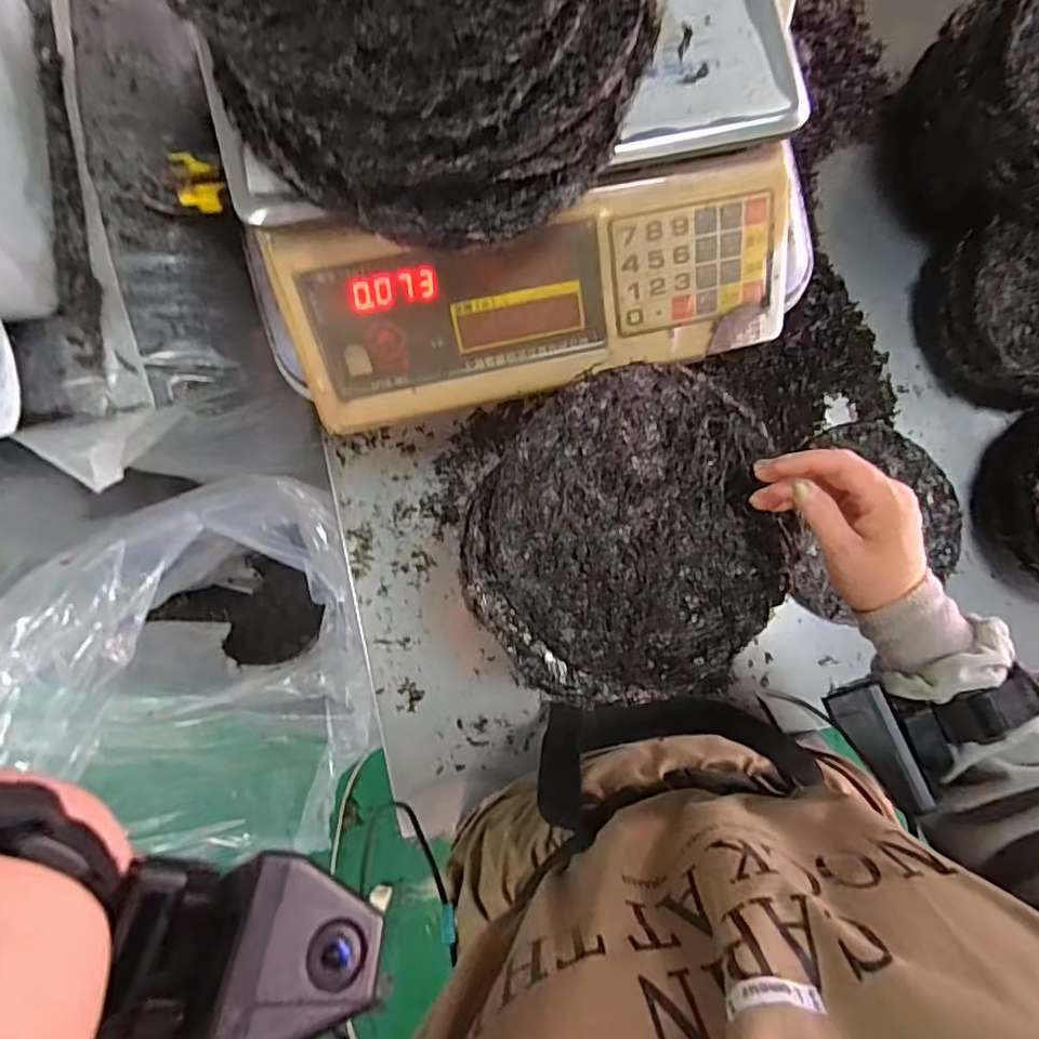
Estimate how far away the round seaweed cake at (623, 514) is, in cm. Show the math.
Opposite edges: (623, 365), (623, 703)
True size ~ 21.5 cm
Size in the image = 703 - 365 = 338 px
Focal length ~ 610 px
Depth = focal length * true size / size in the image = 610 * 21.5 / 338 = 38.8 cm
